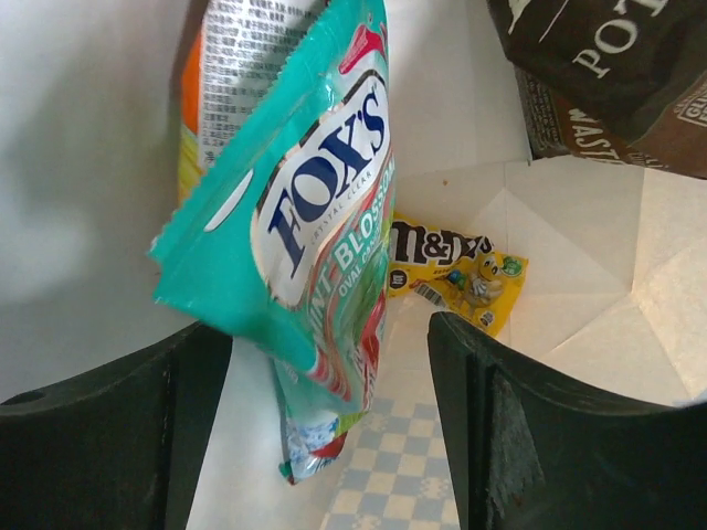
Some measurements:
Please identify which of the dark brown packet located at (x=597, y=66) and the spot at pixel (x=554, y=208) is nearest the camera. dark brown packet located at (x=597, y=66)
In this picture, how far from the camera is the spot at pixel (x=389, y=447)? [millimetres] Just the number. 208
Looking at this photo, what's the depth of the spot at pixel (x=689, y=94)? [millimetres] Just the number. 160
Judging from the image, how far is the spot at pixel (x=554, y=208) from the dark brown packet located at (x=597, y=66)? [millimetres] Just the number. 109
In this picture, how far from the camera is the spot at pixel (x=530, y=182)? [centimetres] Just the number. 25.7
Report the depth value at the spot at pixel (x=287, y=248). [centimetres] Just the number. 12.4
